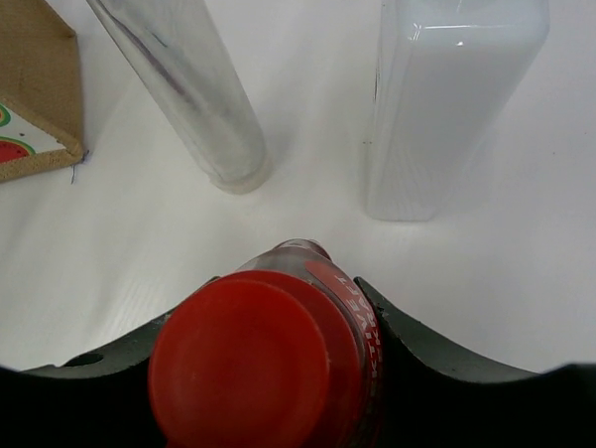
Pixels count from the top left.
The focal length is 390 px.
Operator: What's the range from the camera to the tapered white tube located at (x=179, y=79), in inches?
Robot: Its depth is about 7 in.
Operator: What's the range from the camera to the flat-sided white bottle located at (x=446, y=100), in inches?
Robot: Its depth is about 6 in.
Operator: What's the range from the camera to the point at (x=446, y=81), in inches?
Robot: Its depth is about 5 in.
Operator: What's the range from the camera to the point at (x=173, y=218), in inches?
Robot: Its depth is about 11 in.
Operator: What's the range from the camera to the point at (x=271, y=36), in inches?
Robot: Its depth is about 13 in.
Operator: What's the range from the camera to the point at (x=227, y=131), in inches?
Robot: Its depth is about 9 in.
